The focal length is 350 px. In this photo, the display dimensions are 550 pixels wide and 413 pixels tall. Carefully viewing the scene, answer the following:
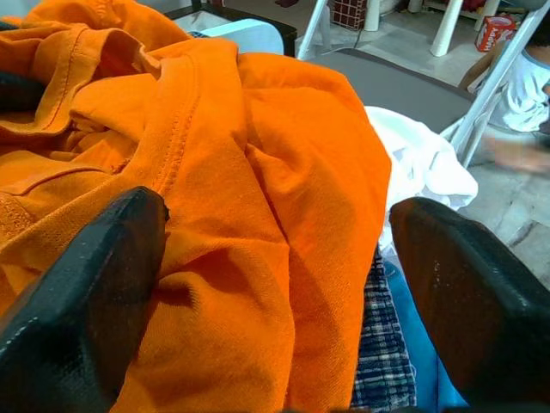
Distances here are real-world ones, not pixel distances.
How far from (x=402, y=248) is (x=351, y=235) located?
0.01m

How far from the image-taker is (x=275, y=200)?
4.11 inches

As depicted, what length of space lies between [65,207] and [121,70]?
9.6 cm

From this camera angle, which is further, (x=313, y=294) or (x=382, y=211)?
(x=382, y=211)

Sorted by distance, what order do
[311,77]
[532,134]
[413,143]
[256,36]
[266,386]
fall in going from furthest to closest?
[532,134] > [256,36] > [413,143] > [311,77] > [266,386]

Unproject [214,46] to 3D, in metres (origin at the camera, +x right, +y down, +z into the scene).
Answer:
(-0.029, -0.075, 0.165)

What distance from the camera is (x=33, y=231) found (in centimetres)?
9.0

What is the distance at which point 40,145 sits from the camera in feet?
0.47

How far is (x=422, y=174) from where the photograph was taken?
216 millimetres

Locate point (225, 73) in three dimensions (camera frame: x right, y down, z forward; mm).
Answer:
(-20, -52, 140)

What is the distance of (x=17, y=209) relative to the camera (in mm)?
98

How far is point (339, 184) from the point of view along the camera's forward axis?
0.10 meters

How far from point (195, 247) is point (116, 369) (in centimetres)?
3.3

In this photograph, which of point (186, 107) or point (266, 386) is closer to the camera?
point (266, 386)

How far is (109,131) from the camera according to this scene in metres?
0.13

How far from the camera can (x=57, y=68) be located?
0.513 feet

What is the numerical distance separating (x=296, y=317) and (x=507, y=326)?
49mm

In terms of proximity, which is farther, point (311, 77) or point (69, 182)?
point (311, 77)

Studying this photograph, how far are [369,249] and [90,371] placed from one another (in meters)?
0.07

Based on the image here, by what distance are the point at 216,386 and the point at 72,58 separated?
0.501 feet

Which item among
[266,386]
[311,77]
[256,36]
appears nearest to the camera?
[266,386]

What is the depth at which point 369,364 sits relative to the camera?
120mm

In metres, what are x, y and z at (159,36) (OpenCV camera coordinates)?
(-0.084, -0.121, 0.252)
